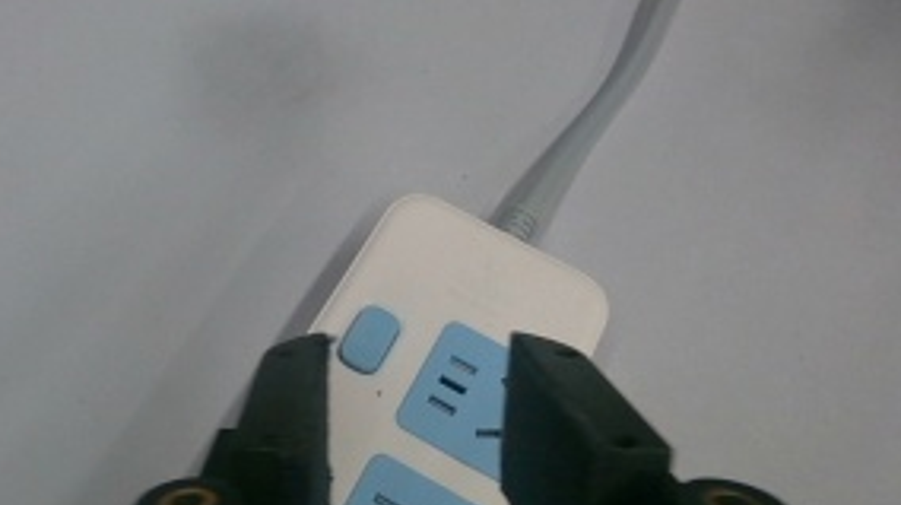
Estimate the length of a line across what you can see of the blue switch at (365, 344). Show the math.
Actual size ~ 1.9 cm
Opposite edges: (353, 370), (383, 310)
Apparent size = sqrt((383 - 353)**2 + (370 - 310)**2) = 67 px
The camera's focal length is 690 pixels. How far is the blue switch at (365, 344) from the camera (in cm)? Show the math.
Distance = focal length * actual size / apparent size = 690 * 1.9 / 67 = 19.6 cm
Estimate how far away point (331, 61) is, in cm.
25.9
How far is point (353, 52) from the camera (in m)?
0.261
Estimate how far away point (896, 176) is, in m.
0.254
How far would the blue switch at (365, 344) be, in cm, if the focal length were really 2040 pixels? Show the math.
Distance = focal length * actual size / apparent size = 2040 * 1.9 / 67 = 57.9 cm
